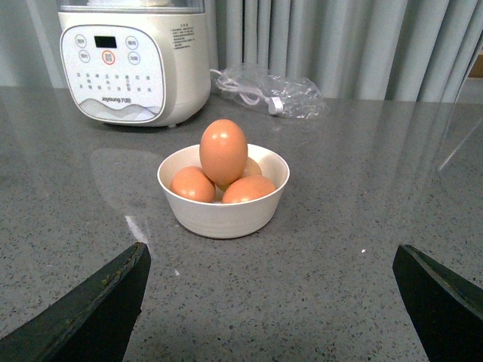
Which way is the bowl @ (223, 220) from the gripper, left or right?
left
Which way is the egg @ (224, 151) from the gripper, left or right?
left
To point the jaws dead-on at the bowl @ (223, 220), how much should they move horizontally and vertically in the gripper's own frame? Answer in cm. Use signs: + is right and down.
[-2.3, 7.5]
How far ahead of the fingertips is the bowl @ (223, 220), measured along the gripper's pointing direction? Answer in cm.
11.7
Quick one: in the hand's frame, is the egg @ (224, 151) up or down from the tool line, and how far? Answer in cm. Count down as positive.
3.3
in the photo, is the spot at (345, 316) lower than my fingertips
yes
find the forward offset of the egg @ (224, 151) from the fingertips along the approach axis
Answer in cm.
15.8
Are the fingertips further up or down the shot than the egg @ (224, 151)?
down
